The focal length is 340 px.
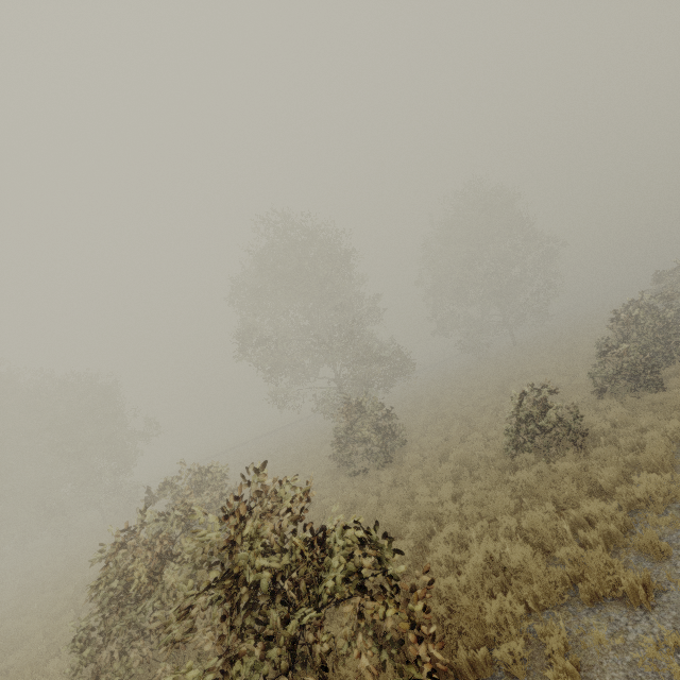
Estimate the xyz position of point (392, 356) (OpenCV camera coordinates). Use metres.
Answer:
(4.27, 1.34, 27.62)

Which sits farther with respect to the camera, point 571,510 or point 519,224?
point 519,224

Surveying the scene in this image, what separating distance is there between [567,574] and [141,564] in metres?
7.82

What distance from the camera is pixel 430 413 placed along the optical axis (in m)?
21.9

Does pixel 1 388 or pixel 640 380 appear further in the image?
pixel 1 388

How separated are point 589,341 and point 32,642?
32.4 metres

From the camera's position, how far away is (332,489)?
45.7 feet

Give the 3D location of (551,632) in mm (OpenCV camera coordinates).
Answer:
(2791, 3854, 4477)

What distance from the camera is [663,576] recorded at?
5.18 m

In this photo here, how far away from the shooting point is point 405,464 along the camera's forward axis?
13.2m

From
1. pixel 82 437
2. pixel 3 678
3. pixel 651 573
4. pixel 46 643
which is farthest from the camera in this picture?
pixel 82 437

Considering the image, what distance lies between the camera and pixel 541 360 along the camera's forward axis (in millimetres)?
25172

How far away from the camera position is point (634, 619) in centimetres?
471

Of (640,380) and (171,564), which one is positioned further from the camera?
(640,380)

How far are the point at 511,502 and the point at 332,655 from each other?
16.8ft

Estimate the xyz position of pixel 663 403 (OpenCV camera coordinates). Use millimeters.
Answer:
(9315, 1820, 9789)

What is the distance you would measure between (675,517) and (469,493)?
4222mm

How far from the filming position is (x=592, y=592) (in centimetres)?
521

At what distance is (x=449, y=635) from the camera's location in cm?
522

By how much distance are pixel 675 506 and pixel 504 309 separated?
33.0 meters

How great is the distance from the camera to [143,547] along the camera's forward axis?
24.7 ft

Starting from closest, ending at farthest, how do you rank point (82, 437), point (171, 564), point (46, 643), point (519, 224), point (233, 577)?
point (233, 577)
point (171, 564)
point (46, 643)
point (82, 437)
point (519, 224)
